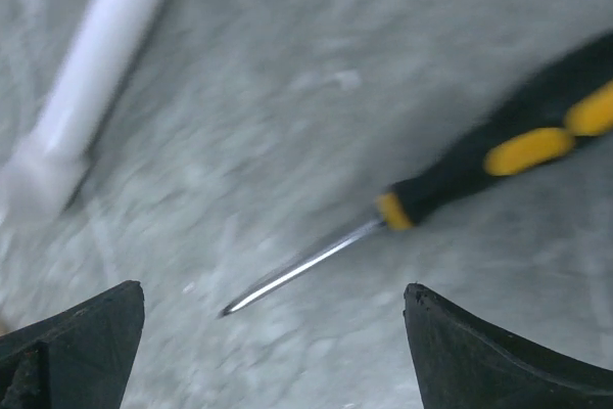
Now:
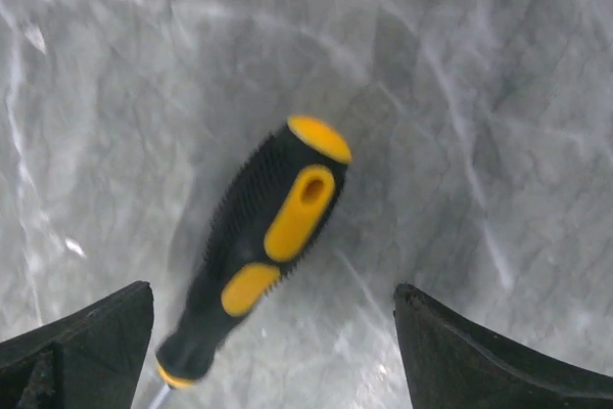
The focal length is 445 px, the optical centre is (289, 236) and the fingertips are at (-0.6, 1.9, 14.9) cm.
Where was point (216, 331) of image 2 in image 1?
[461, 188]
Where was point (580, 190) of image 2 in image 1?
out of view
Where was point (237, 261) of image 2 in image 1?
[532, 122]
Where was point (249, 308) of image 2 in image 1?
[517, 171]
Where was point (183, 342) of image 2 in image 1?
[420, 186]
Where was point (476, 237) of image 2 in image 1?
out of view
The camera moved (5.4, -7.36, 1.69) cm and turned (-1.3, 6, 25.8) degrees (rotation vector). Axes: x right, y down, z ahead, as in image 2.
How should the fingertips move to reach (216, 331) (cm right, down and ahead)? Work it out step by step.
In image 1: (461, 188)
Lens distortion: small
Without the rotation = (461, 188) rotated by (1.3, -6, -25.8) degrees = (373, 121)
Parallax in y = 121 - 331 = -210 px
Pixels from centre = 121 - 236 = -115 px
Depth = (focal length * move down - pixels from centre * move ahead) / parallax = (445 * (-7.36) - (-115) * 1.69) / (-210) = (-3275.2 - (-194.35)) / (-210) = -3080.85 / (-210) = 14.7 cm
Right of the camera = (x - centre x) * depth / focal length = (216 - 289) * 14.7 / 445 = -2.4 cm
Down from the camera = (y - centre y) * depth / focal length = (331 - 236) * 14.7 / 445 = 3.1 cm
Offset = (right, down, depth) - fingertips = (-2.4, 3.1, 14.7) - (-0.6, 1.9, 14.9) = (-1.8, 1.2, -0.2) cm
Is that point where the fingertips would close? yes
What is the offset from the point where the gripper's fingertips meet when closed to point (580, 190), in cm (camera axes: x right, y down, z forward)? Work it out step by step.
In image 1: out of view, so can't triangulate
Depth ≈ 13.4 cm
Right of the camera = (x - centre x) * depth / focal length = (580 - 289) * 13.4 / 445 = 8.8 cm
Down from the camera = (y - centre y) * depth / focal length = (190 - 236) * 13.4 / 445 = -1.4 cm
Offset = (right, down, depth) - fingertips = (8.8, -1.4, 13.4) - (-0.6, 1.9, 14.9) = (9.4, -3.3, -1.5) cm
Is that point where the fingertips would close? no
